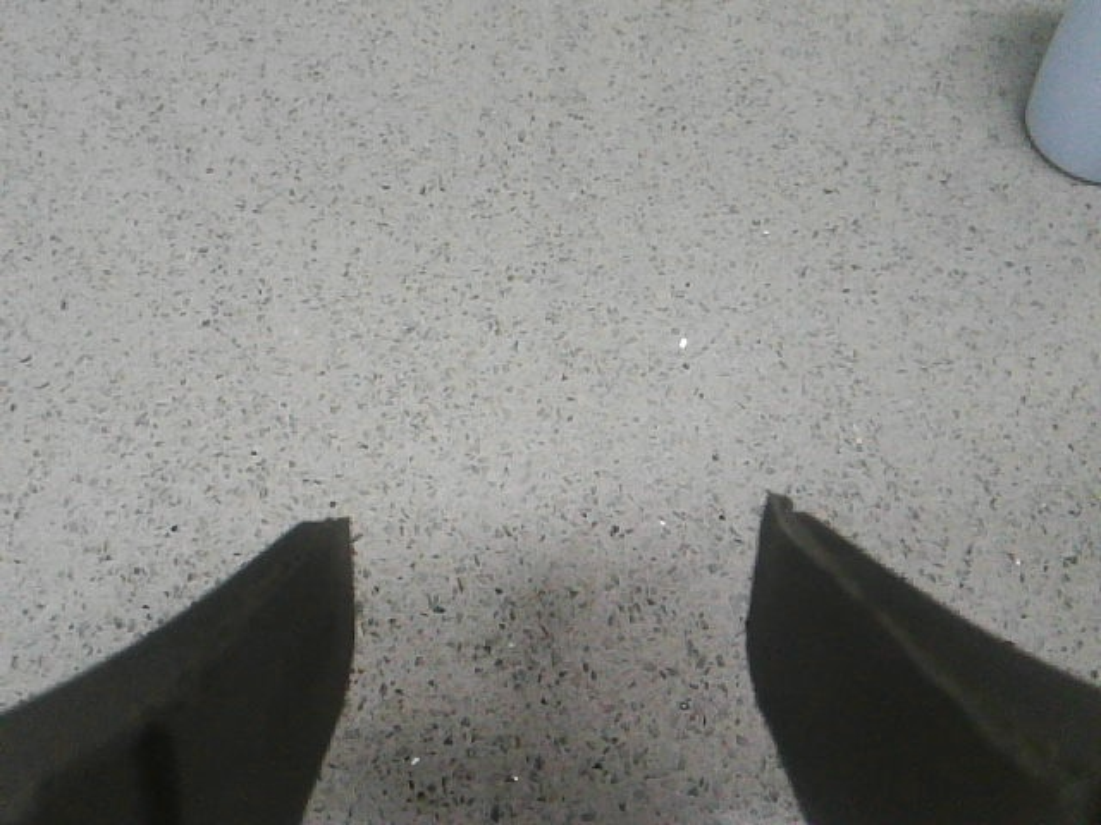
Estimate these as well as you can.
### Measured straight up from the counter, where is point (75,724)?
about 17.7 centimeters

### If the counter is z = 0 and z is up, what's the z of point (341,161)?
about 0.0 centimeters

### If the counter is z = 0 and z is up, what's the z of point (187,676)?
about 17.1 centimeters

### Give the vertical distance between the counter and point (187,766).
about 16.9 centimeters

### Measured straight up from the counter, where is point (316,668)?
about 14.5 centimeters

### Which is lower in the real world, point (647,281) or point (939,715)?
point (647,281)

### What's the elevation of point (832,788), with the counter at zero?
about 15.0 centimeters

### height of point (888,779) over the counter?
about 16.2 centimeters

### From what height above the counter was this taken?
about 25.0 centimeters

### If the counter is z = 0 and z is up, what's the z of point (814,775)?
about 14.6 centimeters

